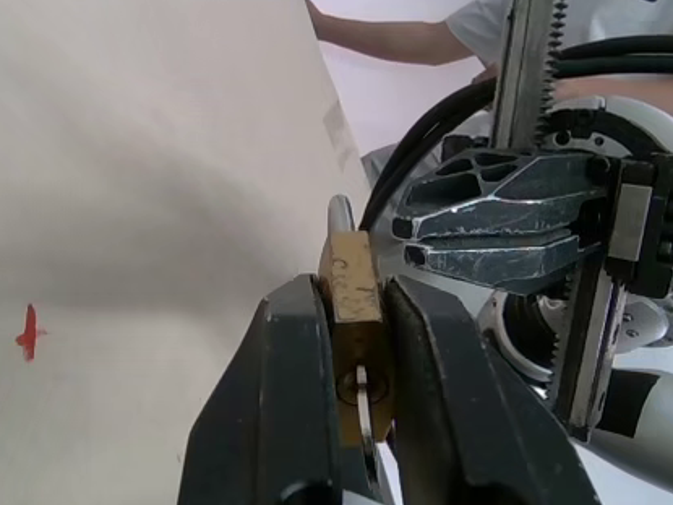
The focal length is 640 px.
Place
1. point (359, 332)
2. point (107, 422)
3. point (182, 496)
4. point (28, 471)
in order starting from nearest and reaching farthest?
point (182, 496)
point (359, 332)
point (28, 471)
point (107, 422)

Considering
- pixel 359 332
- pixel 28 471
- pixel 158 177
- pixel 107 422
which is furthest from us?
pixel 158 177

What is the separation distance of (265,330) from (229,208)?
0.252 meters

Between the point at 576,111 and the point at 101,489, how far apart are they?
169 mm

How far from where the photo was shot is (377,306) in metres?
0.091

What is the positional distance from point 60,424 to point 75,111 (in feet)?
0.364

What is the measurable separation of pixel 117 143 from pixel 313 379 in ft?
0.646

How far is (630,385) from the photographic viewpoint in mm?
391

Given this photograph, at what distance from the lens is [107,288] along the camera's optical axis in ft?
0.676

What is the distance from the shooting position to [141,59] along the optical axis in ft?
0.918

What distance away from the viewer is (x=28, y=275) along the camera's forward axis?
17.3 cm

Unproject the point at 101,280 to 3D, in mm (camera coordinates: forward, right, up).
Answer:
(204, -77, -9)

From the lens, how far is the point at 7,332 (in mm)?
158

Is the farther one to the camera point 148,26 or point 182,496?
point 148,26

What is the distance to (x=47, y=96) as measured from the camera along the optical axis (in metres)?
0.205

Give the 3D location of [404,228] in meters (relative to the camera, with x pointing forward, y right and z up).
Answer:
(0.118, 0.012, 0.004)

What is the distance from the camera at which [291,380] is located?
0.228ft

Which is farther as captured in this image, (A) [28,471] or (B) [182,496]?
(A) [28,471]

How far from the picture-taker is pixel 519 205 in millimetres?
141

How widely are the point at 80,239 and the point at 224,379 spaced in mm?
146

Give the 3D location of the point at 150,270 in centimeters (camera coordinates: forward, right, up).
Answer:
(23.5, -6.9, -0.7)

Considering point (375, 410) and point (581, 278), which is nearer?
point (375, 410)
